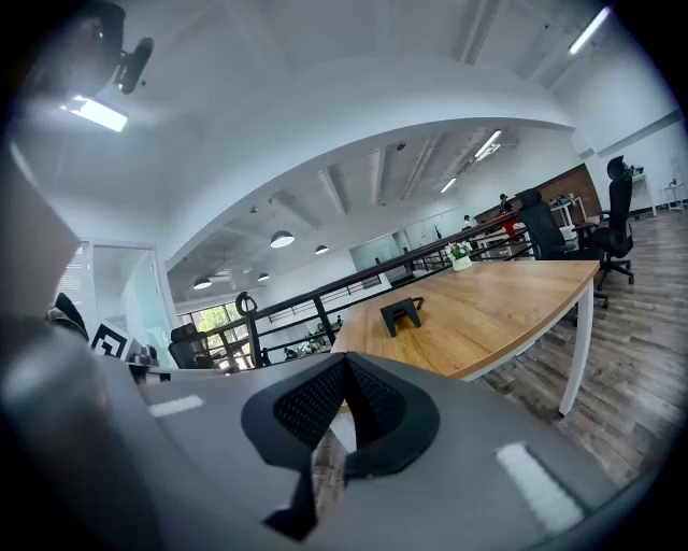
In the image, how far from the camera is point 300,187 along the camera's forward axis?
147.24 inches

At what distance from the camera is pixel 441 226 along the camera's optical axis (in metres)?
5.548

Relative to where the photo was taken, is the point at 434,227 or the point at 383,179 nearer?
the point at 383,179

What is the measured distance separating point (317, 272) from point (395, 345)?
6412mm

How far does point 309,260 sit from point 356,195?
321.5 cm

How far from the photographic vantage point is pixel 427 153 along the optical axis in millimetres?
3381

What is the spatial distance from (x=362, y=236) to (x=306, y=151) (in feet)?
17.031

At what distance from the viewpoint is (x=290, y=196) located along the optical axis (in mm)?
3928

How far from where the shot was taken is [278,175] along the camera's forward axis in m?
1.405

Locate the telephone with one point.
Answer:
(402,314)

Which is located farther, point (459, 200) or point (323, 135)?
point (459, 200)

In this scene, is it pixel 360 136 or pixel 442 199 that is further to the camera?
pixel 442 199

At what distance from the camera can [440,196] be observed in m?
5.366

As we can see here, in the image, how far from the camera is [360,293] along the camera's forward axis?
6612mm

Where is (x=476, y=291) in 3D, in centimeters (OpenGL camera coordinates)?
(53.7, -7.0, -56.7)

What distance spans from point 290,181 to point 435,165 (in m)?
4.723

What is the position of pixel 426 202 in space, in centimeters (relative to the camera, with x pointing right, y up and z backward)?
(306.2, 274.4, -562.2)

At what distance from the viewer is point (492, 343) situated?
10.77 inches
